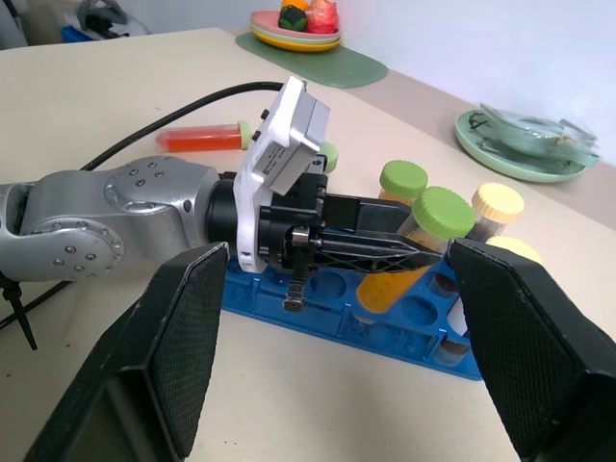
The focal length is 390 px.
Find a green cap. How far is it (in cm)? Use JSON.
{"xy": [441, 212], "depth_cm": 20.7}
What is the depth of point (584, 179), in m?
0.545
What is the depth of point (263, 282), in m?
0.276
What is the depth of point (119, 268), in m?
0.222
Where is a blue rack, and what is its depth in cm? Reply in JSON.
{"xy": [409, 334], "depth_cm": 27.8}
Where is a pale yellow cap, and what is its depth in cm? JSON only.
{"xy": [497, 201], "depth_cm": 26.9}
